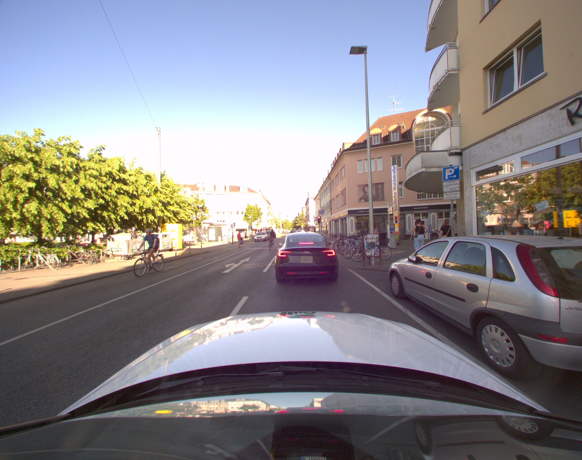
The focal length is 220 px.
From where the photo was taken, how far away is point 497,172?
824 centimetres

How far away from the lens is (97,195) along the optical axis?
1292cm

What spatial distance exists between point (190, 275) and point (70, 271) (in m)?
6.68

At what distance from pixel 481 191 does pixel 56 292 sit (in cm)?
1459

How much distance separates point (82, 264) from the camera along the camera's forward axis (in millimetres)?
11850

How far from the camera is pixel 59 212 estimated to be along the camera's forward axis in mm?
10902

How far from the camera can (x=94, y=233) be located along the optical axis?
1455 cm

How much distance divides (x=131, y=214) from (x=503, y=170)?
21.6 metres

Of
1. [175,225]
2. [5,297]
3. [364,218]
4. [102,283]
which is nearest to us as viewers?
[5,297]

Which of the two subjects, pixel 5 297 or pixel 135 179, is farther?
pixel 135 179

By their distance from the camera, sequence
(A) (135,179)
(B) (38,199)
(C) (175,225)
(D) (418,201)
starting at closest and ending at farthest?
1. (B) (38,199)
2. (A) (135,179)
3. (C) (175,225)
4. (D) (418,201)

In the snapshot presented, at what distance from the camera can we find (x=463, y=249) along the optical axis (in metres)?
2.99

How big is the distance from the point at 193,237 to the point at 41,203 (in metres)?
25.4

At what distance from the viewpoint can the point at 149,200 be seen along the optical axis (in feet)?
53.8

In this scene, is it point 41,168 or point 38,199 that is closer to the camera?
point 38,199

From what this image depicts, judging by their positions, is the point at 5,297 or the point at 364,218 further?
the point at 364,218

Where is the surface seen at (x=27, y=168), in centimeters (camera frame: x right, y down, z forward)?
(-1196, -266, 971)

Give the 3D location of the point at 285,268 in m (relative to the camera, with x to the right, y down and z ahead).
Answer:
(-0.27, 1.06, 5.83)

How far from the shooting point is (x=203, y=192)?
7782cm

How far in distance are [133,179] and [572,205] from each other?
21655 millimetres

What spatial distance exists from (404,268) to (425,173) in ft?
21.7

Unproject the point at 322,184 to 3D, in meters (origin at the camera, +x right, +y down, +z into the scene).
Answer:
(6.07, -9.32, 47.14)

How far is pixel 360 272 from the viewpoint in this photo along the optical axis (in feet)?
24.8
